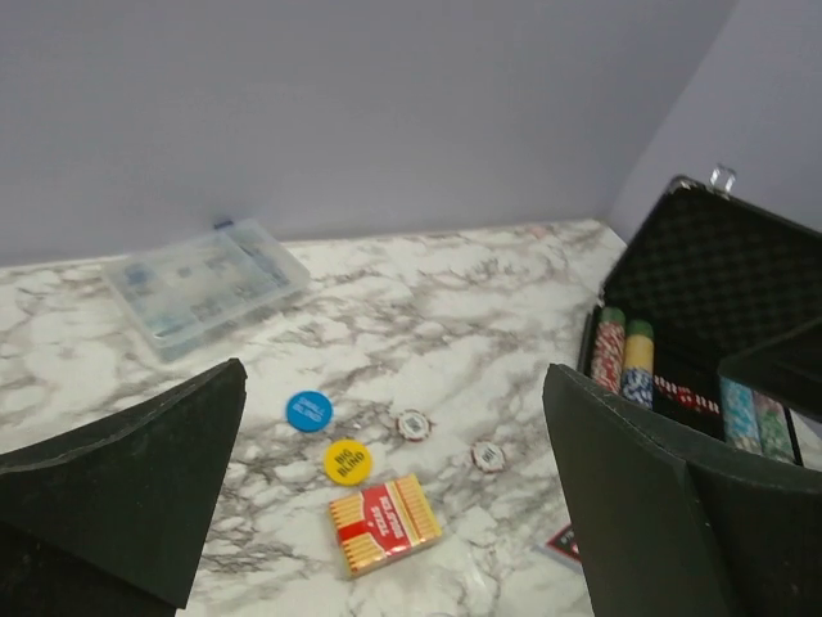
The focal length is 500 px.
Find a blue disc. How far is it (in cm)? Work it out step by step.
Position in the image: (310, 410)
Edges: (287, 411), (332, 411)
Span in the image = 332 - 287 = 45 px
Physical span ≈ 4.8 cm
Depth = focal length × physical span / span in the image = 500 × 4.8 / 45 = 53.3 cm
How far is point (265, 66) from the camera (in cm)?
53.9
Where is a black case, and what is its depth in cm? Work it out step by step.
Position in the image: (723, 275)
Edges: (698, 392), (738, 200)
Span in the image = √((738 - 698)² + (392 - 200)²) = 196 px
Physical span ≈ 26.1 cm
Depth = focal length × physical span / span in the image = 500 × 26.1 / 196 = 66.6 cm
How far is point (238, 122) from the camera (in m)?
0.573
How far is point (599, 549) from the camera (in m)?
0.108
